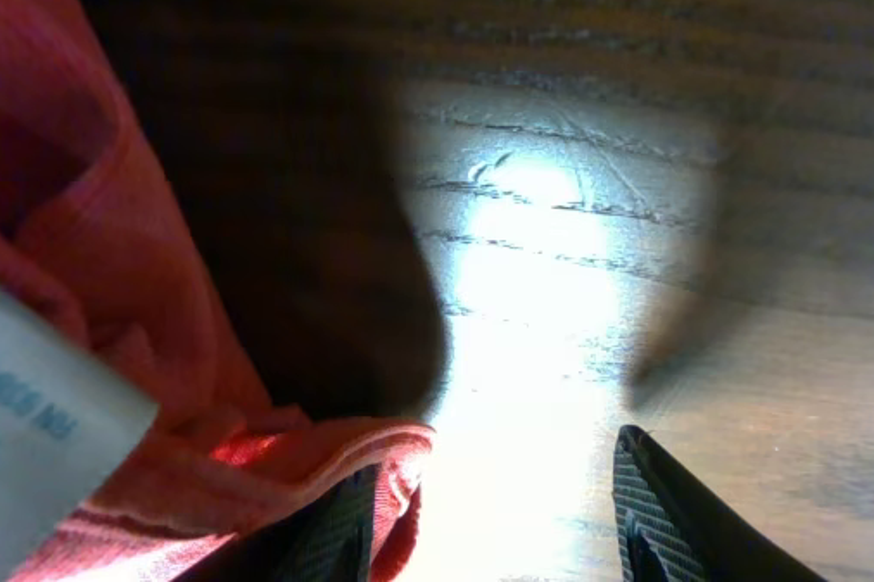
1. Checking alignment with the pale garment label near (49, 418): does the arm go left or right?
Left.
